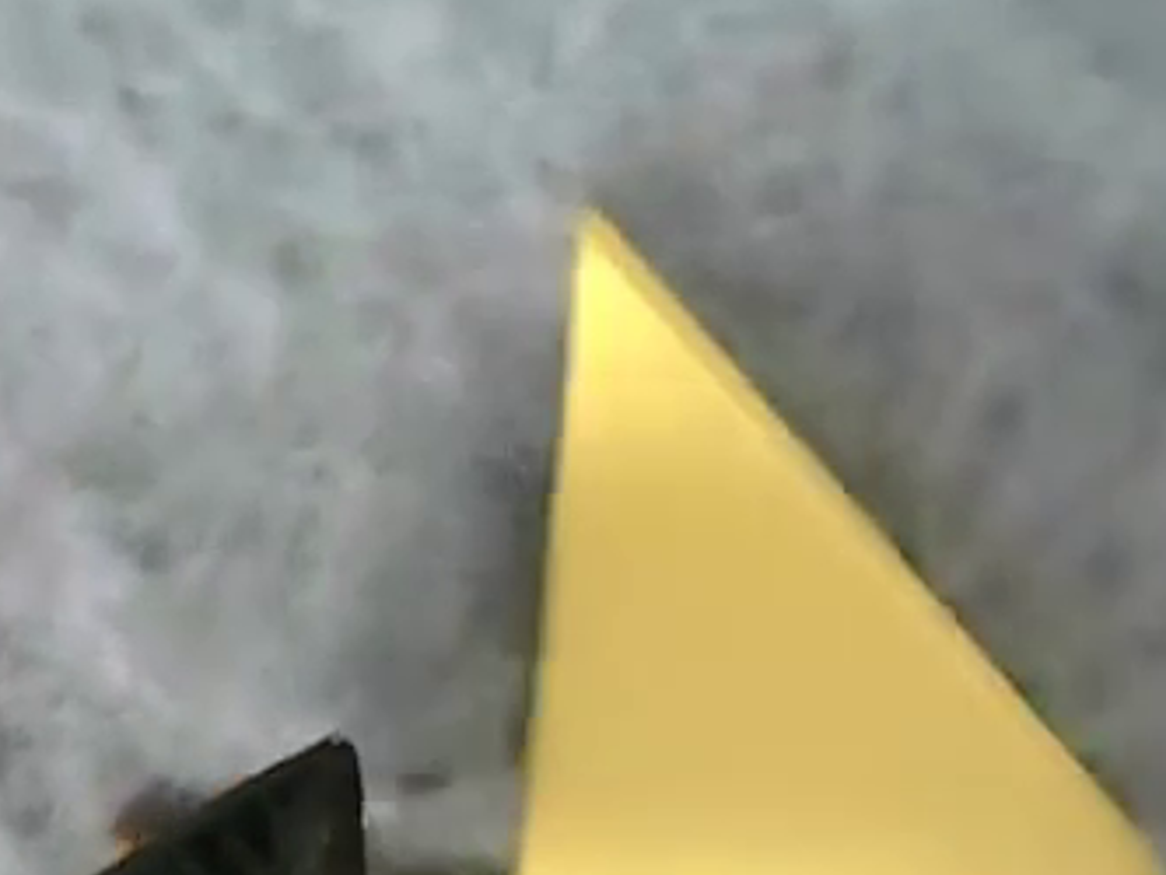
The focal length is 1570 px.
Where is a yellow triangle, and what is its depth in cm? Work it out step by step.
Location: (768, 659)
Opposite edges: (528, 747), (1117, 805)
Size in the image = √((1117 - 528)² + (805 - 747)²) = 592 px
True size ≈ 4.4 cm
Distance = focal length × true size / size in the image = 1570 × 4.4 / 592 = 11.7 cm
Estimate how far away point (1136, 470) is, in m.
0.12
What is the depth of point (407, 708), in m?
0.13
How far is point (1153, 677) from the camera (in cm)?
12.2
